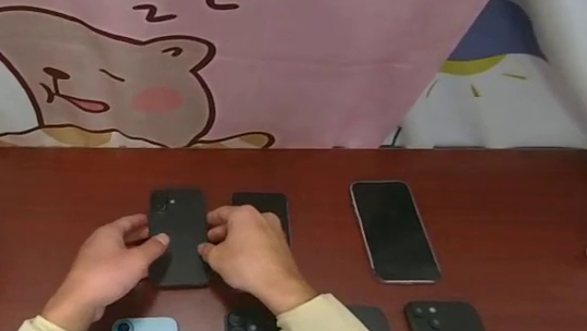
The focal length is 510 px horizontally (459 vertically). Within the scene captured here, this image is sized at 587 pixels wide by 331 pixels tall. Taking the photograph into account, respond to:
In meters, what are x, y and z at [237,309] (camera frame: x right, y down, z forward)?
(-0.061, 0.171, 0.563)

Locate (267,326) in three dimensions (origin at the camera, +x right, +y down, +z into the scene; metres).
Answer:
(-0.028, 0.184, 0.553)

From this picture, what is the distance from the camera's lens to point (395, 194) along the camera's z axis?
0.70m

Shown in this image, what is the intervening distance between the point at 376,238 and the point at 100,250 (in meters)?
0.33

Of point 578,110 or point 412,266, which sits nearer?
point 412,266

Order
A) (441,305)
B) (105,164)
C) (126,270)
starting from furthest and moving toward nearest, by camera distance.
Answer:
1. (105,164)
2. (441,305)
3. (126,270)

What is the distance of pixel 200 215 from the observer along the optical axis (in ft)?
2.06

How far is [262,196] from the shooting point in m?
0.66

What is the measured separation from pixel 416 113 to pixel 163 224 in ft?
1.21

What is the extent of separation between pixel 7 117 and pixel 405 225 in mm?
538

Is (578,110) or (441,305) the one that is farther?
(578,110)

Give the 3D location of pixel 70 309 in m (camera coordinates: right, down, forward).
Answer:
(-0.195, 0.143, 0.430)

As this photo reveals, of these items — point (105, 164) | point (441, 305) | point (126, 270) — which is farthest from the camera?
point (105, 164)

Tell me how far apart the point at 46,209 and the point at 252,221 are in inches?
11.16

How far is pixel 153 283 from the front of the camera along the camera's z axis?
57.0 centimetres

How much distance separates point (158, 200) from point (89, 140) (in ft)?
0.51

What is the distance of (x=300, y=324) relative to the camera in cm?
45.7

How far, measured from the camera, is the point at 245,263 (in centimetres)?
49.9

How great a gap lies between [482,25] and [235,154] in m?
0.34

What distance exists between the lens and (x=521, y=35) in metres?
0.63

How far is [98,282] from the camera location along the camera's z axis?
1.467 ft

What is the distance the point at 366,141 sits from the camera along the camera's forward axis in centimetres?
75.1
